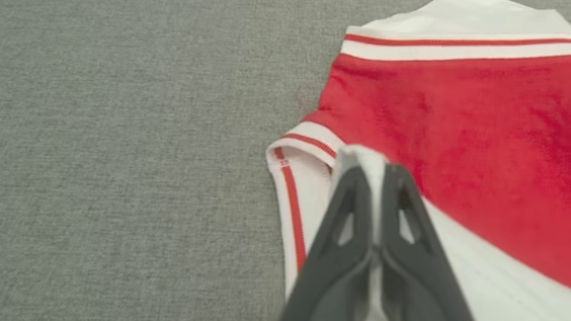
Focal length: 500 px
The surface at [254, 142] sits two hundred twenty-four millimetres from the camera.
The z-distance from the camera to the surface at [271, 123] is two hundred thirty millimetres.
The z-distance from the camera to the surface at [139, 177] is two hundred fourteen millimetres.
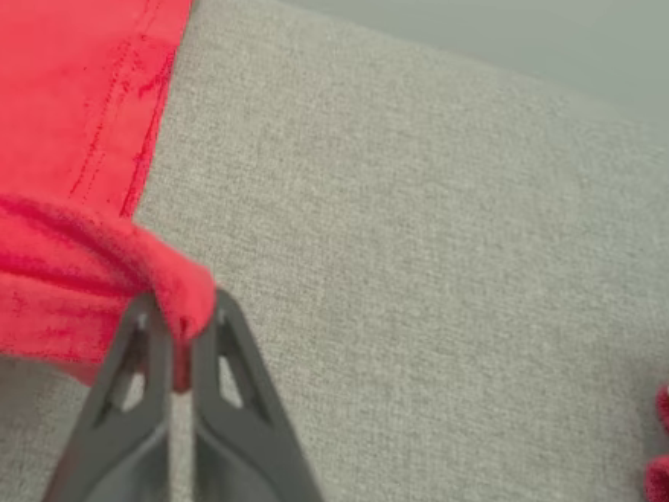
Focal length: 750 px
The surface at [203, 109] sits two hundred seventy-eight millimetres from the camera.
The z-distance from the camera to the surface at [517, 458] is two hundred thirty-nine millimetres.
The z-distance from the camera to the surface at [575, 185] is three hundred thirty-six millimetres.
